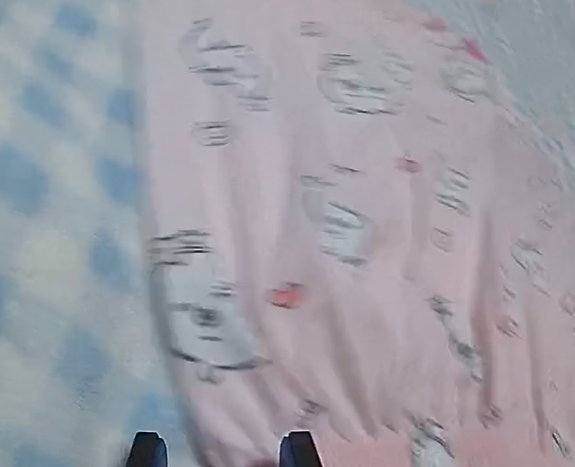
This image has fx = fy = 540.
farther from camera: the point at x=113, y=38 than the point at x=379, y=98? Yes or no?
No
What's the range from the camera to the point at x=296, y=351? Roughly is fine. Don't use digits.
Six inches
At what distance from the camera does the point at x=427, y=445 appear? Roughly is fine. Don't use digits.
Seven inches
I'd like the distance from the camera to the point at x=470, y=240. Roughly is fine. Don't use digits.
Ten inches
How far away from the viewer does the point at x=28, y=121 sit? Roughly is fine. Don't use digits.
Five inches
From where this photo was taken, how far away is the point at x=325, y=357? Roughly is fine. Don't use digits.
Six inches
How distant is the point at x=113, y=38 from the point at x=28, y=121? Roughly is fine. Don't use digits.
Two inches
